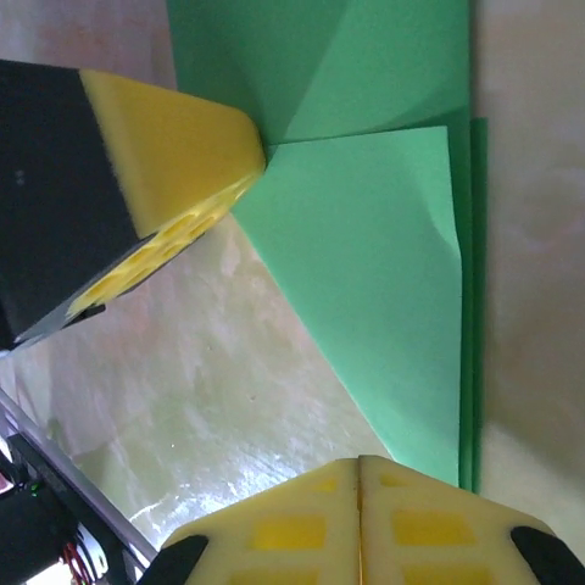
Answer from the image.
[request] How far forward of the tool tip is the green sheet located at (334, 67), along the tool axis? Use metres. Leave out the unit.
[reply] 0.048
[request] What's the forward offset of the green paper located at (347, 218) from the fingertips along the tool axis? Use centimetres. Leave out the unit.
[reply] 4.2
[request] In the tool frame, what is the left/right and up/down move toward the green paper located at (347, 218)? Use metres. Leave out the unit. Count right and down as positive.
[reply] (-0.002, -0.041)
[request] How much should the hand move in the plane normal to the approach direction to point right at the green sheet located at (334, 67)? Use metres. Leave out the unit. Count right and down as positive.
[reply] (-0.005, -0.074)
